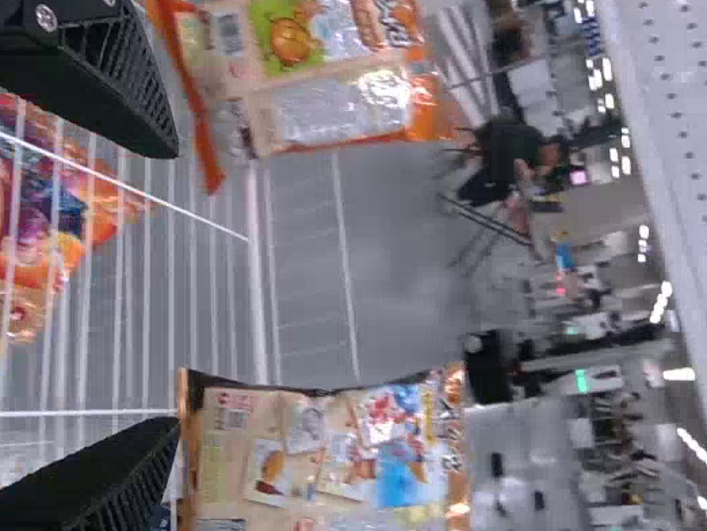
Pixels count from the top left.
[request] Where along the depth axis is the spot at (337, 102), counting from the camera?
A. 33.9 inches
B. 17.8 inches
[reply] B. 17.8 inches
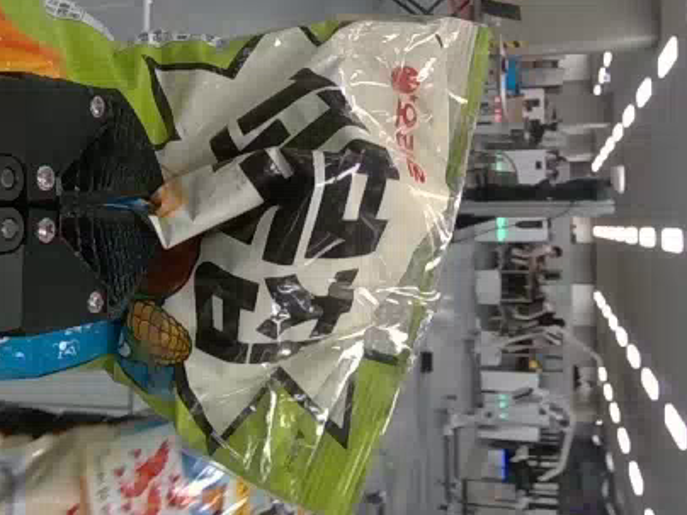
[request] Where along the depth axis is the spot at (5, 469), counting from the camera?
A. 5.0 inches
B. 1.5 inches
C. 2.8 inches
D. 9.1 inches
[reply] D. 9.1 inches
